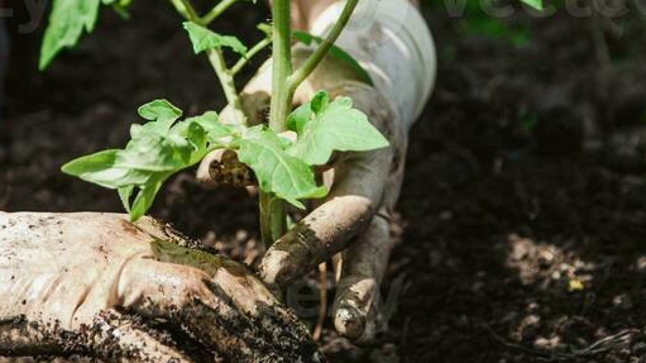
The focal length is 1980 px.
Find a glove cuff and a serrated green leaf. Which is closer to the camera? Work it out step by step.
Glove cuff: pixel (388, 48), depth: about 103.0 cm
Serrated green leaf: pixel (153, 154), depth: about 85.5 cm
Depths: 85.5 < 103.0
Answer: serrated green leaf
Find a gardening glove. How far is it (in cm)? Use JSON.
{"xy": [357, 173], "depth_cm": 94.3}
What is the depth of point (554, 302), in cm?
101.2
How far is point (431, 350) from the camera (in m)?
0.99
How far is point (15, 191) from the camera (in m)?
1.12
